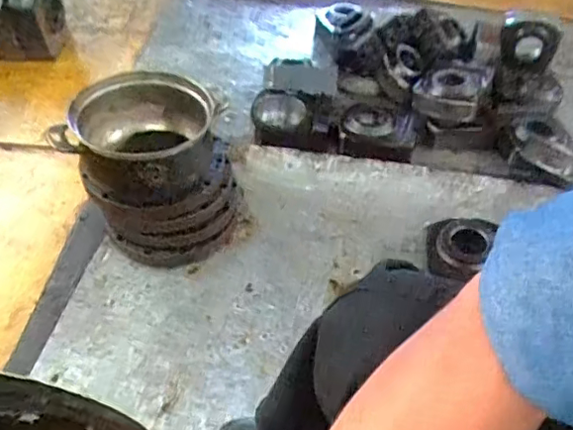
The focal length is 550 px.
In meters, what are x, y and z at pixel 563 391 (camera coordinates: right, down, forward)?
(0.135, 0.086, 0.262)

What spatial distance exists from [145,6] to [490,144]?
1400 mm

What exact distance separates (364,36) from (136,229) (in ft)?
3.235

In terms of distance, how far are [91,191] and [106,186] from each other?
0.147ft

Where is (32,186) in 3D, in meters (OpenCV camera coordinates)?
(-0.589, -0.066, 1.329)

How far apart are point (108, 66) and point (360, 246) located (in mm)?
1085

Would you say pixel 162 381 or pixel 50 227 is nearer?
pixel 162 381

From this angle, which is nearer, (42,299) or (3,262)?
(42,299)

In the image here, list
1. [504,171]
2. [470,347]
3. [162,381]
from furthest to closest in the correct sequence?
[504,171] → [162,381] → [470,347]

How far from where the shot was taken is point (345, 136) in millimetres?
1551

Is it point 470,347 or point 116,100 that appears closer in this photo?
point 470,347

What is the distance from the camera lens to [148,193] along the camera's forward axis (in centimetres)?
103.9

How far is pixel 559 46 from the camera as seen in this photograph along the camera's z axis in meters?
1.877

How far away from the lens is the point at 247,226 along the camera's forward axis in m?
1.217

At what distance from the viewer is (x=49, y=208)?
1265 mm

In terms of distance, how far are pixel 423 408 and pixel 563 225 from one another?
0.121m

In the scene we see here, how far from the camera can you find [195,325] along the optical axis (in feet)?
3.400

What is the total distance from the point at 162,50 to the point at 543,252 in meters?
1.836

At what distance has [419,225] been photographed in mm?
1233

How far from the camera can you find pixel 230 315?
1051 mm

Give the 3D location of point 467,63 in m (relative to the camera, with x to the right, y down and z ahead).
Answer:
(0.517, -0.431, 1.552)

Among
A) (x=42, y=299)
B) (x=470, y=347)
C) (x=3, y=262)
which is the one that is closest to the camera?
(x=470, y=347)

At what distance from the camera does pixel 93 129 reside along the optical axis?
1142mm
